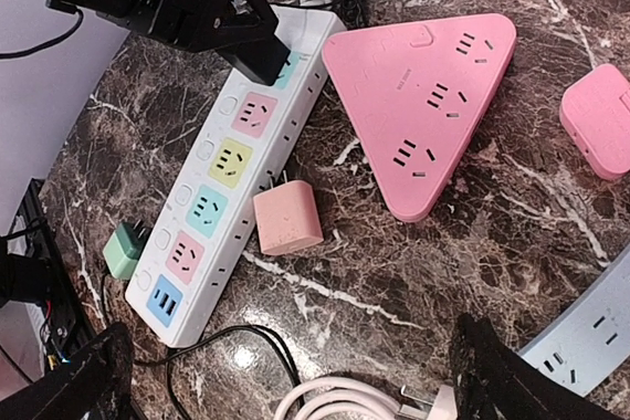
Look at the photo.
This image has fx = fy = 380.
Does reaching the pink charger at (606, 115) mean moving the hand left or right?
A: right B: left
A
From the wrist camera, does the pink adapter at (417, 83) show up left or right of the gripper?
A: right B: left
A
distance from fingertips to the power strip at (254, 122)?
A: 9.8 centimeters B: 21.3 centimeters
B
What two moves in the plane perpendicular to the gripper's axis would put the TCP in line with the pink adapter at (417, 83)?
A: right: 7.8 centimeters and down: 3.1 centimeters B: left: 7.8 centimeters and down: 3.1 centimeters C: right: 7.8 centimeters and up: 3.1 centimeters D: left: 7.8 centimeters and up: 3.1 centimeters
C
